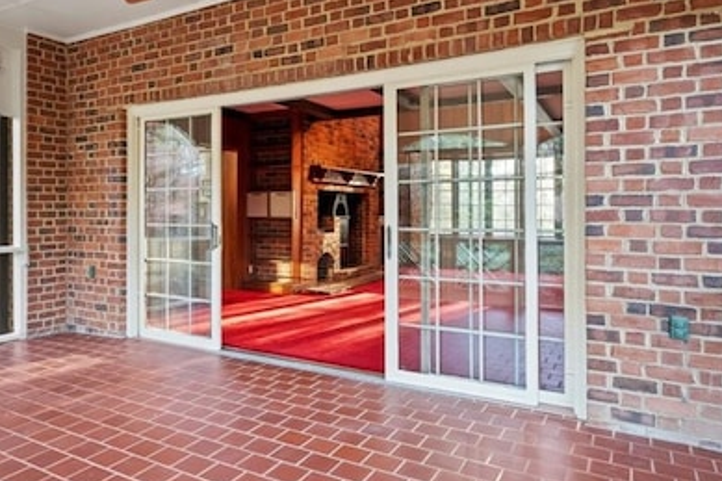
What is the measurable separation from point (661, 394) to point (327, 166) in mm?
7082

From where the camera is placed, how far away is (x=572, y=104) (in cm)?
339

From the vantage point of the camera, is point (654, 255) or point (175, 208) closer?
point (654, 255)

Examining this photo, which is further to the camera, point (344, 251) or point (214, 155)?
point (344, 251)

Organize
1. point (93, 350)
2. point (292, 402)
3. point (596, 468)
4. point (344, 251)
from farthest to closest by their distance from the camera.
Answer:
point (344, 251) > point (93, 350) > point (292, 402) > point (596, 468)

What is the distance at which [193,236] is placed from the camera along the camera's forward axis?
15.8 ft

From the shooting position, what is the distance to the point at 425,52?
3.63 metres

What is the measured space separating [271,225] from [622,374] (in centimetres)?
653

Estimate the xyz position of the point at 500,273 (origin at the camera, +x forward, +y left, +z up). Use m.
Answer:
(3.60, -0.84, -0.20)

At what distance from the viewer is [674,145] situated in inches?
122

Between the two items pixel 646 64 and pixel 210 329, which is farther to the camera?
pixel 210 329

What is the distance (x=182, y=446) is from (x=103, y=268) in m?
2.97

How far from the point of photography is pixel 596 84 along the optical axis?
325cm

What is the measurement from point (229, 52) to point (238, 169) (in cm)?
467

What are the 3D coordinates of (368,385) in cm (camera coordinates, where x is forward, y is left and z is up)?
(392, -3, -101)

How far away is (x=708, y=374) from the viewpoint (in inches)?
121

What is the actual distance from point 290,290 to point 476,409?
18.1 ft

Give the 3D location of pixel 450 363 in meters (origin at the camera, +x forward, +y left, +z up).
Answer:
(3.81, -0.56, -0.81)

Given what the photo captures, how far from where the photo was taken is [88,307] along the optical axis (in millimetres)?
5204

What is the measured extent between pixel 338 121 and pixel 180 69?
219 inches

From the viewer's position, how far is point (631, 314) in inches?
126

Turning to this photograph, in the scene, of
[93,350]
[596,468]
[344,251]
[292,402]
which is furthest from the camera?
[344,251]

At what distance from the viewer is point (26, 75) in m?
4.84
